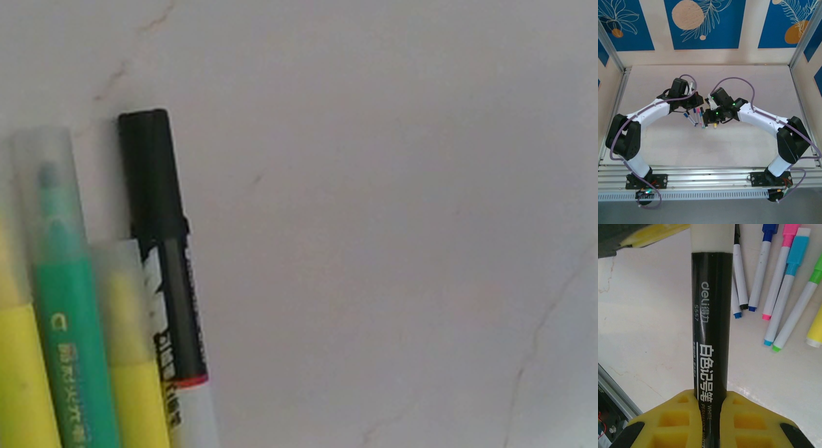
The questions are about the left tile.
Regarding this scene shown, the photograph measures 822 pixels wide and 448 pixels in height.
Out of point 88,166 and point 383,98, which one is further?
point 383,98

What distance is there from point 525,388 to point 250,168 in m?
0.205

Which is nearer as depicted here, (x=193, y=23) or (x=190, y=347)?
(x=190, y=347)

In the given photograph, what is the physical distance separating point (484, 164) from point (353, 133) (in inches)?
3.70

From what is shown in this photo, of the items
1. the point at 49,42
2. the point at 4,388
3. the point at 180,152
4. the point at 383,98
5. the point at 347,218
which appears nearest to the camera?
the point at 4,388

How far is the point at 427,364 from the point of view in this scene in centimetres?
32.8

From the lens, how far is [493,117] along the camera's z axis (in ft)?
1.247

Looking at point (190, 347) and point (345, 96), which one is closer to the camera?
point (190, 347)

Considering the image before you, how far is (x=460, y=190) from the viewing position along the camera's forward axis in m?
0.355

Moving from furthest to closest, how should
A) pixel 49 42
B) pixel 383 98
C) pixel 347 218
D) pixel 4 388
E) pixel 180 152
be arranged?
1. pixel 383 98
2. pixel 347 218
3. pixel 180 152
4. pixel 49 42
5. pixel 4 388

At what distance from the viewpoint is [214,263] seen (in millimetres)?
252

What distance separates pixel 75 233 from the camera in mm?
206

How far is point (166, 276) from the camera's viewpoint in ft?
0.738

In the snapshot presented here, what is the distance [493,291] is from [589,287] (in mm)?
105

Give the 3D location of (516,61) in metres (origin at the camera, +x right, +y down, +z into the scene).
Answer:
(0.112, -0.083, 0.400)

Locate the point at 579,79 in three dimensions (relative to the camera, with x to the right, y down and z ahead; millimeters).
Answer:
(162, -83, 450)

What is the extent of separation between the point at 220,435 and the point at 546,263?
0.753 ft

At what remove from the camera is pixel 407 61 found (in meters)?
0.334

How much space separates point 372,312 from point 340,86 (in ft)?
0.294

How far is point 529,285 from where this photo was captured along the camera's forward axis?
0.395 metres

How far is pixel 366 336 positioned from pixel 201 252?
0.286ft

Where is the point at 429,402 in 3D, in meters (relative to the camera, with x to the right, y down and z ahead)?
(0.057, 0.078, 0.328)

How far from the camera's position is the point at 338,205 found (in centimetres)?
29.7
